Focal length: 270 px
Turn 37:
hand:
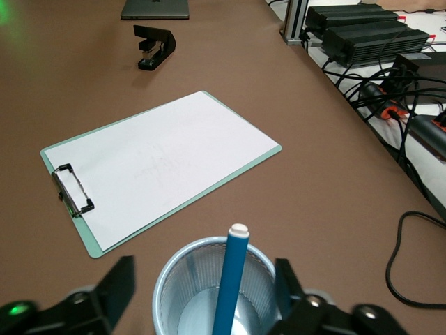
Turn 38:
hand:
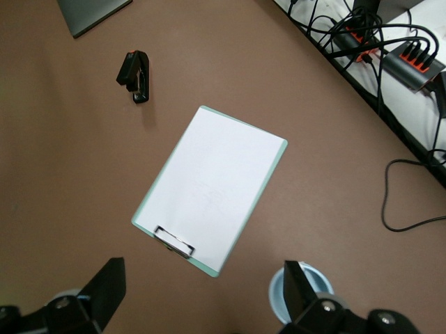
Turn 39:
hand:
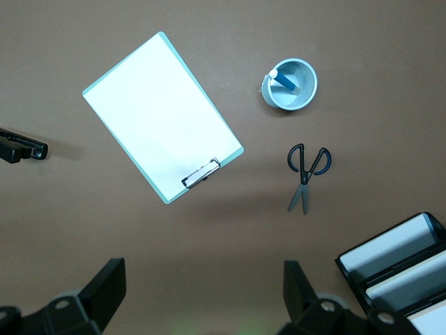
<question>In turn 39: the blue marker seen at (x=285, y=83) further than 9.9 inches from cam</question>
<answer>Yep.</answer>
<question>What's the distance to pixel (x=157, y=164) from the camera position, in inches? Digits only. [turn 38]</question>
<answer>24.1</answer>
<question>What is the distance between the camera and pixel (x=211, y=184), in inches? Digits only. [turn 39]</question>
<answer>24.5</answer>
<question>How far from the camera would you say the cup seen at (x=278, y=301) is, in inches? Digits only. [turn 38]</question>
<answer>16.4</answer>
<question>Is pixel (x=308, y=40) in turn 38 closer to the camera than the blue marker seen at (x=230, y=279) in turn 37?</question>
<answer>Nope.</answer>
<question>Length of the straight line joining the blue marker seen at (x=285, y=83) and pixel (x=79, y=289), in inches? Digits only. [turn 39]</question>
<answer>27.1</answer>
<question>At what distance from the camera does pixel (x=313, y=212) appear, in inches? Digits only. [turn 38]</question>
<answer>20.0</answer>
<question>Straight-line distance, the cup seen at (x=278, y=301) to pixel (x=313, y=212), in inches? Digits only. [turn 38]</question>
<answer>6.9</answer>
